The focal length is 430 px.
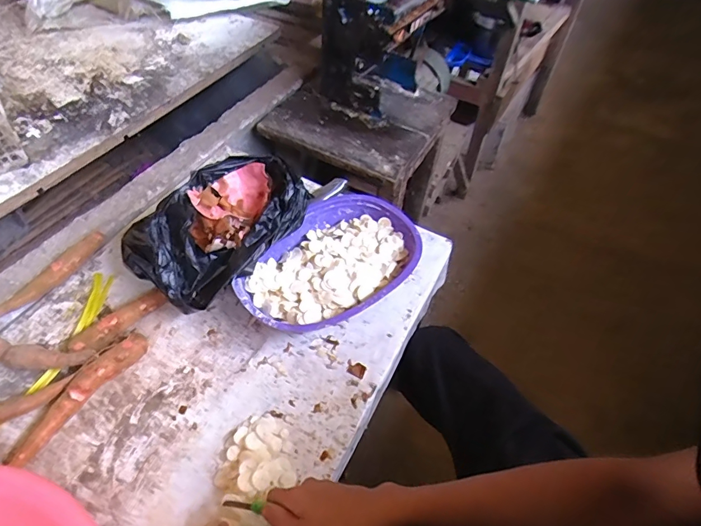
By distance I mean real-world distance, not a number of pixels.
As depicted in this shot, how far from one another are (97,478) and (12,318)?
328mm

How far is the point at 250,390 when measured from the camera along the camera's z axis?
59.9cm

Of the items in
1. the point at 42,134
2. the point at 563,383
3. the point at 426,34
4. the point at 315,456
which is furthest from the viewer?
the point at 563,383

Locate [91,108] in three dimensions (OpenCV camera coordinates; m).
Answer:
(-0.602, -0.359, 0.965)

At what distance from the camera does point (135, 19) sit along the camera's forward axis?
123.7 centimetres

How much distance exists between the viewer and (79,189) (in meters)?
1.611

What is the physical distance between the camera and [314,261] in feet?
2.268

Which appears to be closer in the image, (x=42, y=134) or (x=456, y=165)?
(x=42, y=134)

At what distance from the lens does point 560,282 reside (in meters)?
1.655

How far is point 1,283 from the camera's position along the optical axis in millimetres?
683

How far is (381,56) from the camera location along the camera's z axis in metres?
0.837

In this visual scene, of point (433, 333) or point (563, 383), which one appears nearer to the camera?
point (433, 333)

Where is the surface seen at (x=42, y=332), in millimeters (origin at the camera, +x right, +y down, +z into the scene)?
(-480, 108, 643)

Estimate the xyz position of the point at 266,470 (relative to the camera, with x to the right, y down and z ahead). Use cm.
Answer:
(-10.4, 25.4, 52.1)

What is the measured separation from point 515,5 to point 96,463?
123.7cm

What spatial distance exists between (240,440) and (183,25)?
1.189 m

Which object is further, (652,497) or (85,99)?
(85,99)

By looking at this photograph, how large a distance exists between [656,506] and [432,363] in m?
0.367

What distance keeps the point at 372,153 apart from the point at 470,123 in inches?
27.83

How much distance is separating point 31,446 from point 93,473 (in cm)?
8.6

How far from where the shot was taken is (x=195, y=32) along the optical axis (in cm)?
119.8

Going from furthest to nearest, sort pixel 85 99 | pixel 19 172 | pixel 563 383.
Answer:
pixel 563 383 → pixel 85 99 → pixel 19 172

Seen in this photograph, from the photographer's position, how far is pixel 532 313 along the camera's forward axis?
1615 mm
